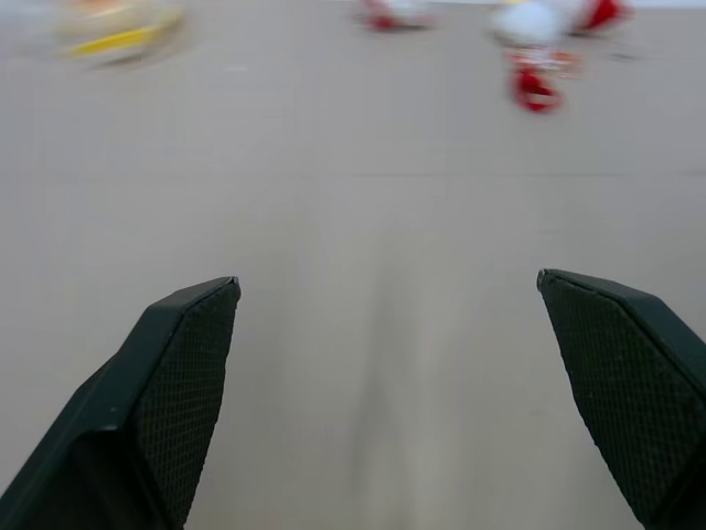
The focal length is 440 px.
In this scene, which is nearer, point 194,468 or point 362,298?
point 194,468

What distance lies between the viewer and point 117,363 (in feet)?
0.204

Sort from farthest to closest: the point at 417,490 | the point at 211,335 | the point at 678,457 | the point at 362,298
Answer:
the point at 362,298, the point at 417,490, the point at 211,335, the point at 678,457

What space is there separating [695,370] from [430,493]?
0.111 m

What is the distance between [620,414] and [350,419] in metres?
0.111

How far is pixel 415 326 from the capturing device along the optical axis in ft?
0.654

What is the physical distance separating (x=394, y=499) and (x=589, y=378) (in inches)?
3.70

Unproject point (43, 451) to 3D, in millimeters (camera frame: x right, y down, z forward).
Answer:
(-39, 23, 54)

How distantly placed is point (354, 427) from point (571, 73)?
1.335 feet

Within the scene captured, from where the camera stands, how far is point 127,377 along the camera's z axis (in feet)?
0.198

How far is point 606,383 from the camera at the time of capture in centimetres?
7.6

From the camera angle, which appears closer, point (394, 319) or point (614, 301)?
point (614, 301)

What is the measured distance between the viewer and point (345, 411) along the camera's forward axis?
0.169 m

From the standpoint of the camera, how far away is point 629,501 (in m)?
0.069

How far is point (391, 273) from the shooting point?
0.731ft

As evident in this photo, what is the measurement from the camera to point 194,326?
7.5 cm

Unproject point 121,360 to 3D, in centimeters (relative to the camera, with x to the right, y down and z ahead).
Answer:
(-3.4, 1.4, 6.3)

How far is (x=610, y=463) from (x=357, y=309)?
0.138 meters

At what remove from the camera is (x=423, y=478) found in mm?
153

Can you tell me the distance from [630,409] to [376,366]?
0.398 feet

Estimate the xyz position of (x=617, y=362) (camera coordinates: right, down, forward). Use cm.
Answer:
(4.5, 1.6, 7.3)

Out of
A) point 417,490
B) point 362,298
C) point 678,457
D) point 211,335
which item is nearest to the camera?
point 678,457

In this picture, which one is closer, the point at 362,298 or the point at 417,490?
the point at 417,490
